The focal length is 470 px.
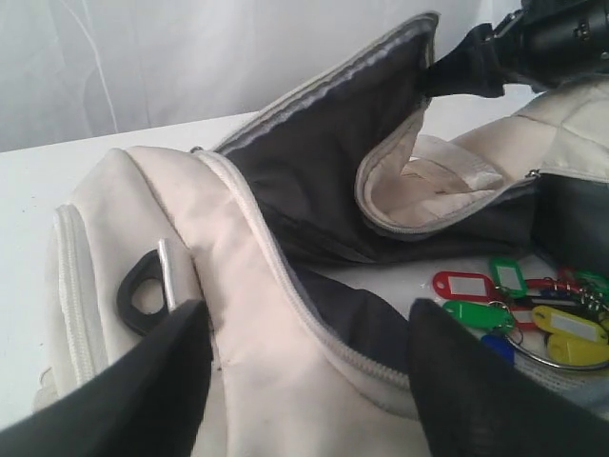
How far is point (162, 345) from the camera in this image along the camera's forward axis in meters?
0.092

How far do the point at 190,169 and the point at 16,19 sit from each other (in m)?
0.517

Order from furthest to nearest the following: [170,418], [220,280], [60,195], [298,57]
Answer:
[298,57] → [60,195] → [220,280] → [170,418]

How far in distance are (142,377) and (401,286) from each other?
0.323 meters

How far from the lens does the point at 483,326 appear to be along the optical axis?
0.311 m

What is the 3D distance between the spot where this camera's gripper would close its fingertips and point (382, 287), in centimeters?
27.7

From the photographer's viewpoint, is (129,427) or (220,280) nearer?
(129,427)

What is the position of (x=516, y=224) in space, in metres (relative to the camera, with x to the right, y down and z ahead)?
(0.179, 0.014, 0.397)

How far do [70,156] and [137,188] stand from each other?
0.418 m

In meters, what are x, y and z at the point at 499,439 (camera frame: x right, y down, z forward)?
(0.031, 0.036, 0.074)

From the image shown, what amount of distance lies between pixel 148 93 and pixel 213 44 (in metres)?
0.123

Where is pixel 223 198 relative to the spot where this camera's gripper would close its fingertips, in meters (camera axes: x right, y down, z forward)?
(-0.038, -0.036, 0.090)

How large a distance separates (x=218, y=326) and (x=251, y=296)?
17 mm

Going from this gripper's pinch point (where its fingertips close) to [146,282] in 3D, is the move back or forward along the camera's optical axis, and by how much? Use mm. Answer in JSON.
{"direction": "forward", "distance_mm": 85}

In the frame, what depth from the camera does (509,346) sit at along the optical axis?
0.304 meters

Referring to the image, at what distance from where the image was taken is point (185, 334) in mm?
102

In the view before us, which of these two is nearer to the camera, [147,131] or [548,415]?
[548,415]

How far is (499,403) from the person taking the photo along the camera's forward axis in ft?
0.245

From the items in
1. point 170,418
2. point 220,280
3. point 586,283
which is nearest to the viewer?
point 170,418

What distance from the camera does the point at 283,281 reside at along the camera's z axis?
178 mm

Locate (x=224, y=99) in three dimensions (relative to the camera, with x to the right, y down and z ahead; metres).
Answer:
(-0.129, -0.175, 0.761)

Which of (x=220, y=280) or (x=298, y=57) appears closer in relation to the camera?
(x=220, y=280)

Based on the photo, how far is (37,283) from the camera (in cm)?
41.6

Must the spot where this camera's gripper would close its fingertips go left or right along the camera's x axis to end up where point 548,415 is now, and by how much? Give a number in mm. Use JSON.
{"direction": "right", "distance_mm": 34}

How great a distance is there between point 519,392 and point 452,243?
33.1cm

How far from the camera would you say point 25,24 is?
0.593 m

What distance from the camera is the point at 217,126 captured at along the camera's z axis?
26.72 inches
